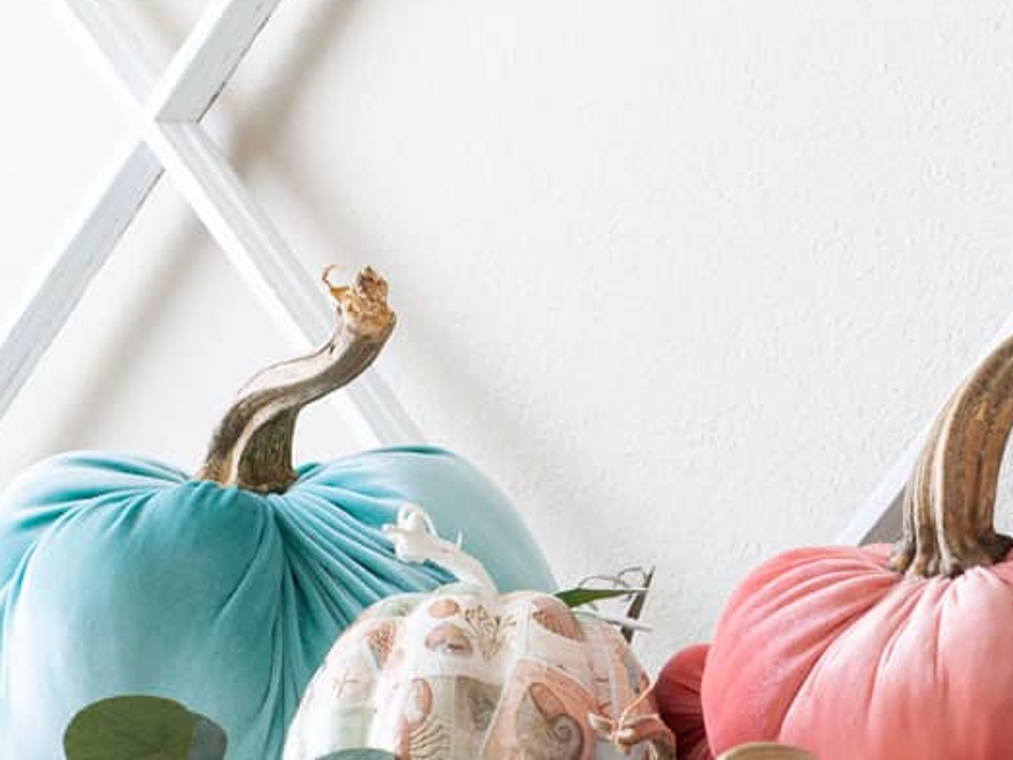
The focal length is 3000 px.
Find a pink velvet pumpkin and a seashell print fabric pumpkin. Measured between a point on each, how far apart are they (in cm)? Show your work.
Pink velvet pumpkin: pixel (990, 617), depth: about 108.1 cm
Seashell print fabric pumpkin: pixel (474, 710), depth: about 113.3 cm
Gap in the image plane: about 19.3 cm
Depth gap = 113.3 - 108.1 = 5.2 cm
Straight-line distance = sqrt(gap in the image plane^2 + depth gap^2) = sqrt(19.3^2 + 5.2^2) = 20.0 cm
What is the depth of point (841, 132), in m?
1.520
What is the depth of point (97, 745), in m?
1.130
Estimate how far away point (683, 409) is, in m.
1.578
